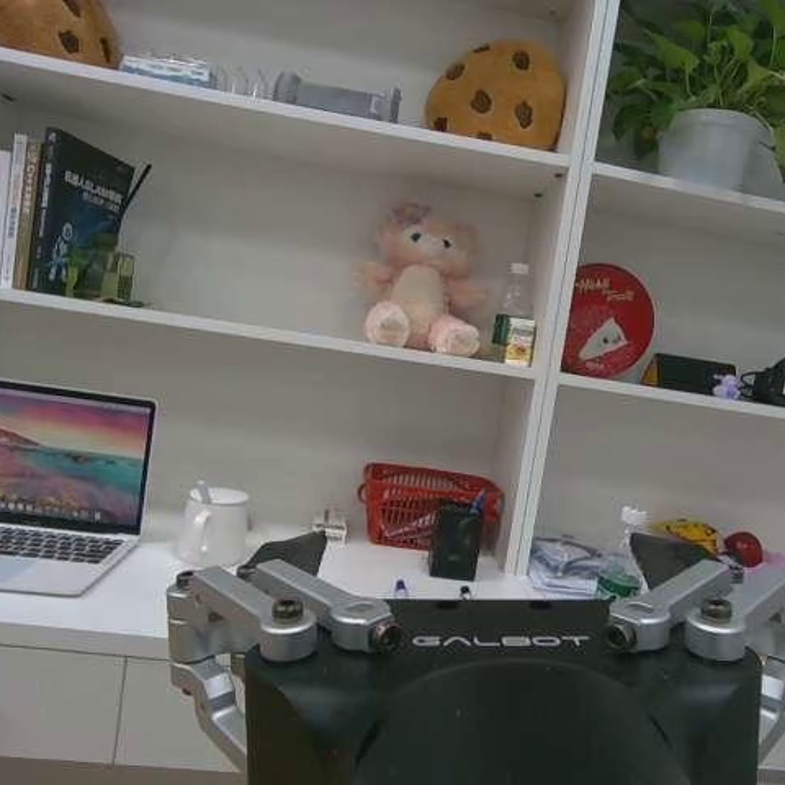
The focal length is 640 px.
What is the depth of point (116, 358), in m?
1.200
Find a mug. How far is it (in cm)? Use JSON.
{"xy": [213, 535], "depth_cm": 88.8}
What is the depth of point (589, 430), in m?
1.313
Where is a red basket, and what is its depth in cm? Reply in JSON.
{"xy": [401, 497], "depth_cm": 109.2}
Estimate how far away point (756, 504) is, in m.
1.365
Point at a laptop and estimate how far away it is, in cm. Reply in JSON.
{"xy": [38, 466], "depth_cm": 91.3}
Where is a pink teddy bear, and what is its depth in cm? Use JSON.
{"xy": [419, 282], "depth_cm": 113.2}
